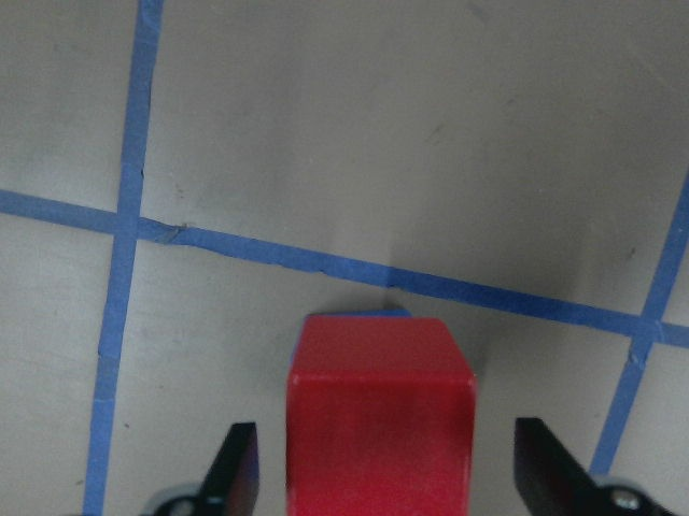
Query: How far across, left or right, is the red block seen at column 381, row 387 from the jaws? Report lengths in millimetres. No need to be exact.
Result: Left 3 mm
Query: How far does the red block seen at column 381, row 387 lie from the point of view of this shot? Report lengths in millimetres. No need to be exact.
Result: Roughly 125 mm
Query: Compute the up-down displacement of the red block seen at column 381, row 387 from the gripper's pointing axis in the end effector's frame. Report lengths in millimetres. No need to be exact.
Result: Up 29 mm
